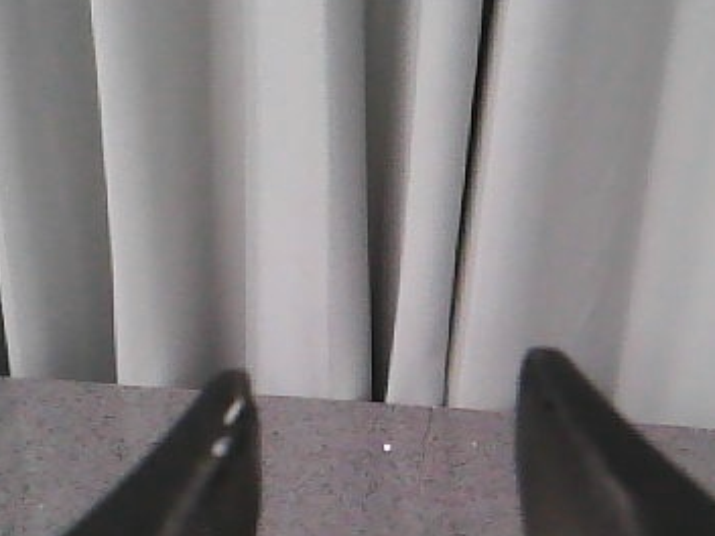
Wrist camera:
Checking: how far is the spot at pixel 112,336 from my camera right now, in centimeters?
77.9 centimeters
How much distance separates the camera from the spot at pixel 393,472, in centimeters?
64.6 centimeters
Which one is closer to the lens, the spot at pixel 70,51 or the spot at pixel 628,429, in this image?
The spot at pixel 628,429
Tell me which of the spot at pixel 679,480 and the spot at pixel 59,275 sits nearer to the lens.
The spot at pixel 679,480
